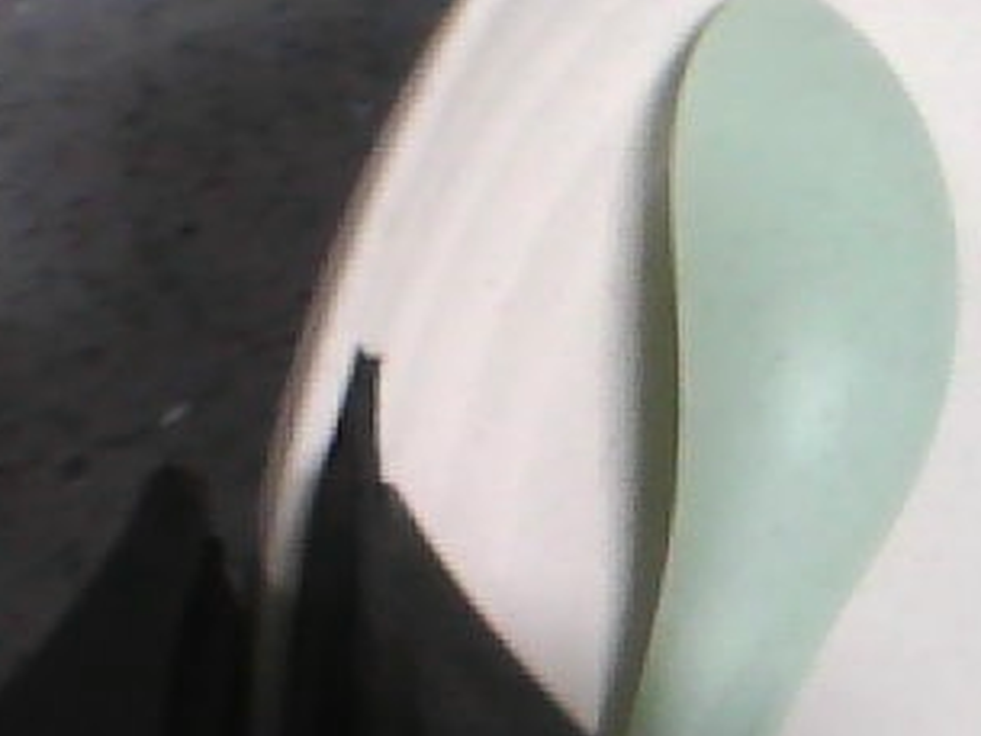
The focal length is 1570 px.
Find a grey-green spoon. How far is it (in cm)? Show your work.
Pixel: (812, 207)
Edge pixels: (774, 735), (831, 11)
Size in pixels = √((831 − 774)² + (735 − 11)²) = 726 px
Physical size ≈ 8.6 cm
Distance = focal length × physical size ÷ size in pixels = 1570 × 8.6 ÷ 726 = 18.6 cm
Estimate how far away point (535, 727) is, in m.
0.08
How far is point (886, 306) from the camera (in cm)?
19.0
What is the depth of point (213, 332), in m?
0.20
